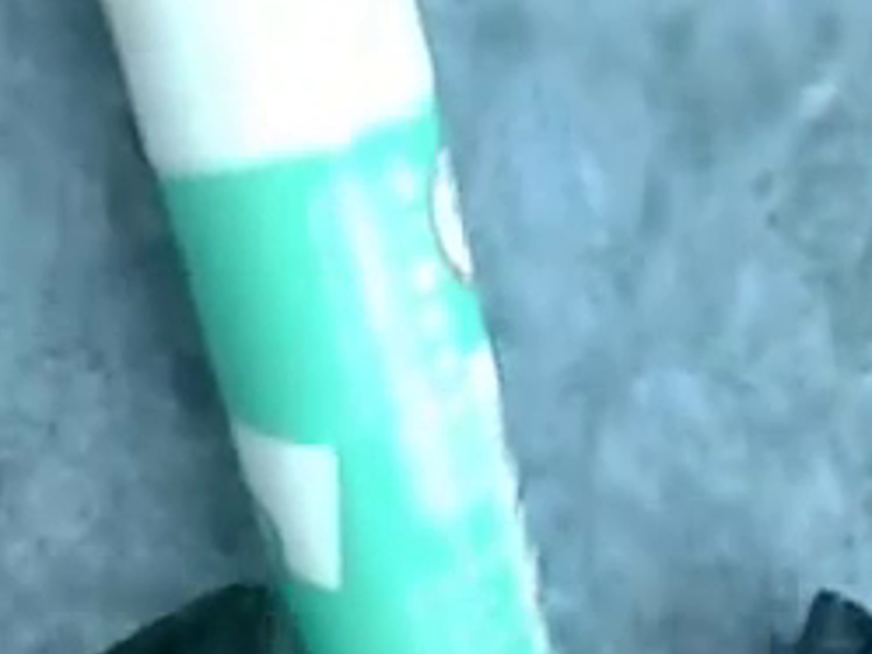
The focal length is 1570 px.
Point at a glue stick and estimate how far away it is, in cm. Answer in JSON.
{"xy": [334, 333], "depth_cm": 10.6}
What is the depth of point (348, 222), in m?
0.104
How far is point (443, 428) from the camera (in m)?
0.110
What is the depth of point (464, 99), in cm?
11.8
